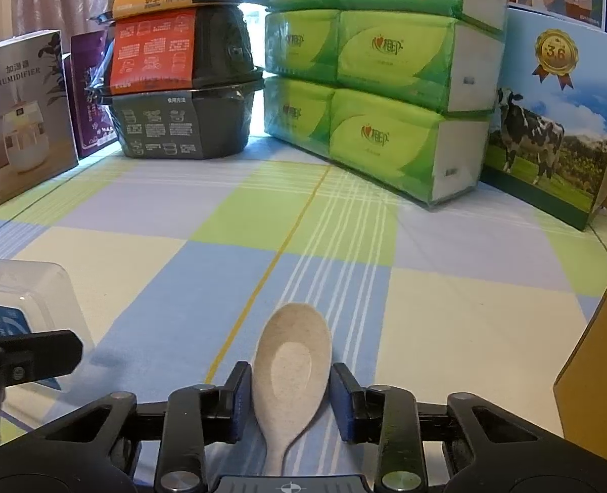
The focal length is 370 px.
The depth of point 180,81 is 0.35 m.
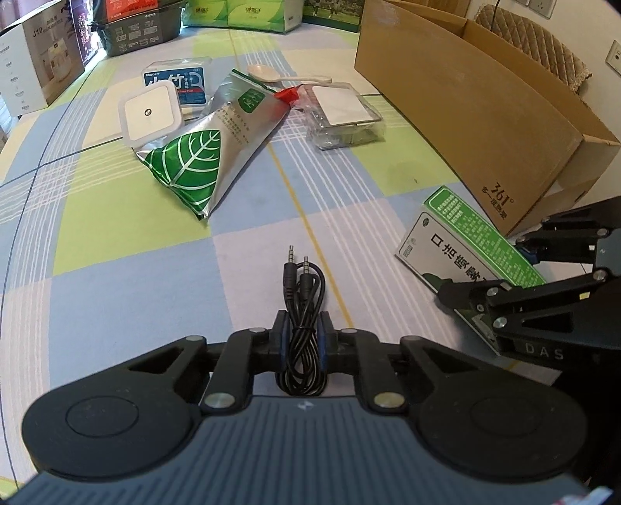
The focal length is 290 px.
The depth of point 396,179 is 0.26 m.
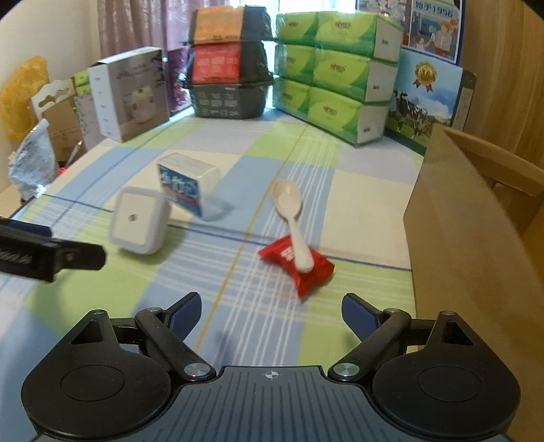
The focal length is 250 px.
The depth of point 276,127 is 0.48 m.
